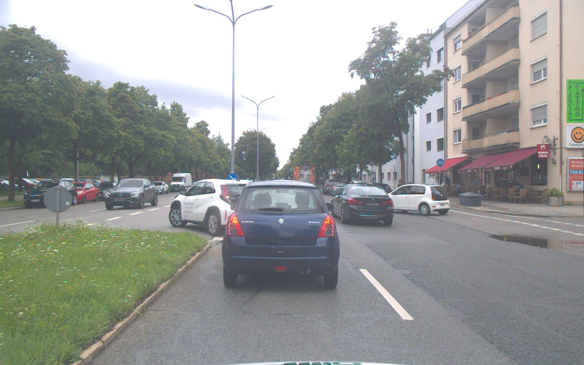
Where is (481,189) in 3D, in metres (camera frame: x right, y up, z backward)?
(13.45, -0.72, -35.67)

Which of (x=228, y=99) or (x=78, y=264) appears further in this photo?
(x=228, y=99)

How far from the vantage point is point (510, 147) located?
35.1 meters

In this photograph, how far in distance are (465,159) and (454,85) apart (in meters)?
7.34

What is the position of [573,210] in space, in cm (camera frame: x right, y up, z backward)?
(1429, -150, -2537)

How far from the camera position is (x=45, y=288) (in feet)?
17.8

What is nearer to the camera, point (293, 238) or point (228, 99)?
point (293, 238)

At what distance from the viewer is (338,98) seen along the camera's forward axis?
60085mm

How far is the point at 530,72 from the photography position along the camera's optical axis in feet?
106

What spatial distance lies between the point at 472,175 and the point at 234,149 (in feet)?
143

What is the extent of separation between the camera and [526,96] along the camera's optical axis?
108 ft

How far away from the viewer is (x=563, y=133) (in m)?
28.8

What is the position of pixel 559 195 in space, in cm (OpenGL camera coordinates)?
(1508, -87, -2821)

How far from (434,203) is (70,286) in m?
20.2

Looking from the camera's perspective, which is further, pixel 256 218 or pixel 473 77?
pixel 473 77

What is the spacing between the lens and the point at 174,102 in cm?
7846

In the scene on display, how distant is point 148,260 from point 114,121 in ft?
124

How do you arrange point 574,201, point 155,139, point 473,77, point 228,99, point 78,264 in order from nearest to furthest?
point 78,264
point 228,99
point 574,201
point 473,77
point 155,139

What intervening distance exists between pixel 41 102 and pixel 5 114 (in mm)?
2548

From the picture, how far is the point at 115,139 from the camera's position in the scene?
134ft

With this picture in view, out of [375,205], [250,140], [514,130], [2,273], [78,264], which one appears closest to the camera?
[2,273]

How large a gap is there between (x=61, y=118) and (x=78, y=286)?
97.4ft

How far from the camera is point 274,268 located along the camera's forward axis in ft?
21.7
